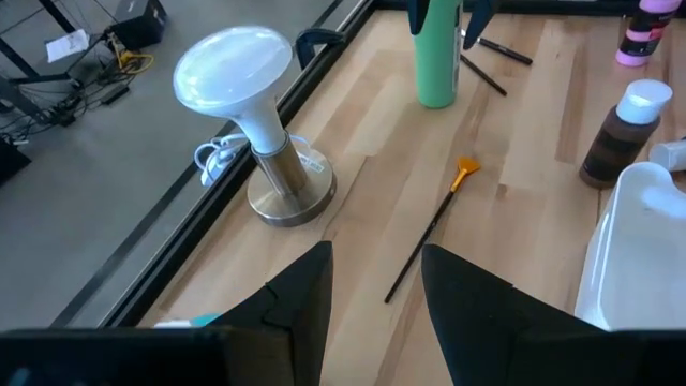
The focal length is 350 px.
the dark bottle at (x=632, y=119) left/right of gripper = right
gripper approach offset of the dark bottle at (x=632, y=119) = 169 millimetres
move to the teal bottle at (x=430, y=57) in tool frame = right: 80 millimetres, up: 69 millimetres and forward: 307 millimetres
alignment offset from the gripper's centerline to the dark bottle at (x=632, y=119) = right: 207 millimetres and up: 21 millimetres
